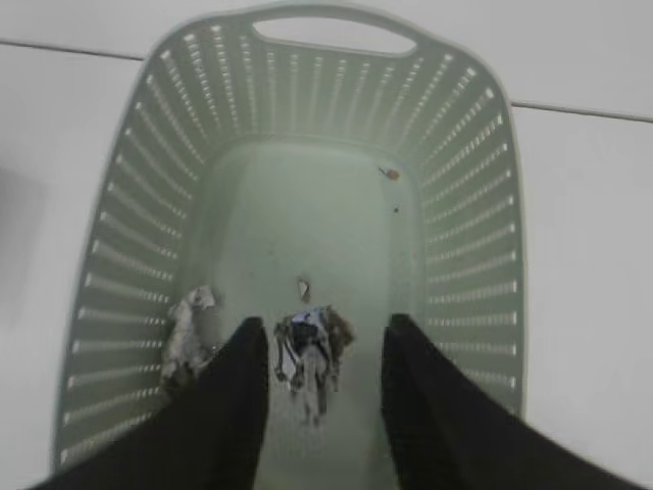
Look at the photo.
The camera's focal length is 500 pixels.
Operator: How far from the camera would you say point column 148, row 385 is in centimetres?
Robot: 21.9 centimeters
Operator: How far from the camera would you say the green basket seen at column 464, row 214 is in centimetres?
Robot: 23.3 centimeters
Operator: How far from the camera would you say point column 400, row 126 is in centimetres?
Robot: 26.0 centimeters
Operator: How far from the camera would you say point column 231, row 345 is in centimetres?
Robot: 10.1 centimeters
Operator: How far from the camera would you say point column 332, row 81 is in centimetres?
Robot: 23.5 centimeters
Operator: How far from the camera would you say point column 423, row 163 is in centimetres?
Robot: 26.7 centimeters
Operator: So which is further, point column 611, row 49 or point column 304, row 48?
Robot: point column 611, row 49
